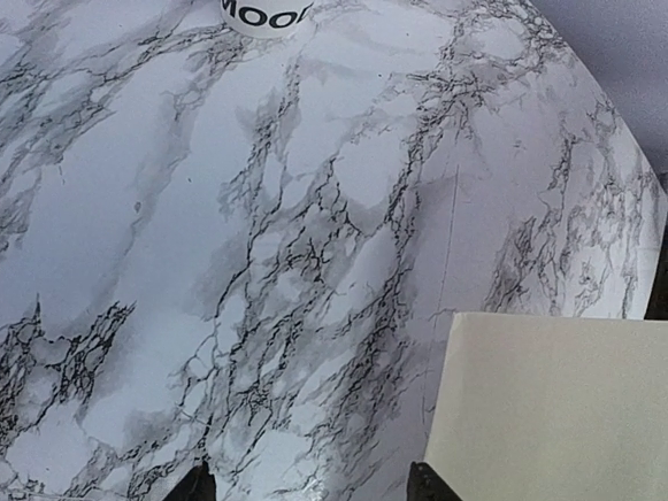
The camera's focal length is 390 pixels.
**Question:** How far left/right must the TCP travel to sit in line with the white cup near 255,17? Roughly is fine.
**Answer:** Left by 4 cm

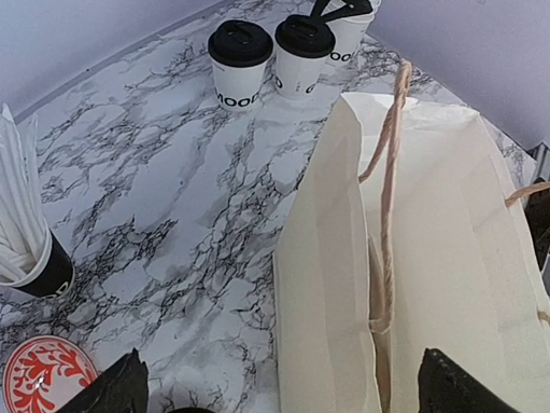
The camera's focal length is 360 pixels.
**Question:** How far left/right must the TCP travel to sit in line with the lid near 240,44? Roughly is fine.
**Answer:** Left by 5 cm

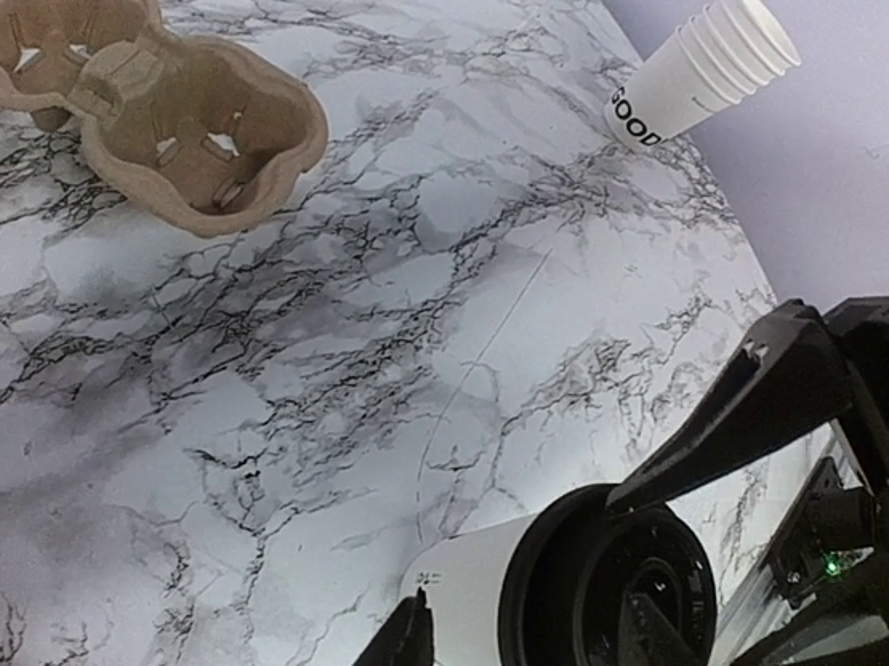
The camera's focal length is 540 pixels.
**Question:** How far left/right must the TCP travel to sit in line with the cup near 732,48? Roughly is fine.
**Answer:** Right by 17 cm

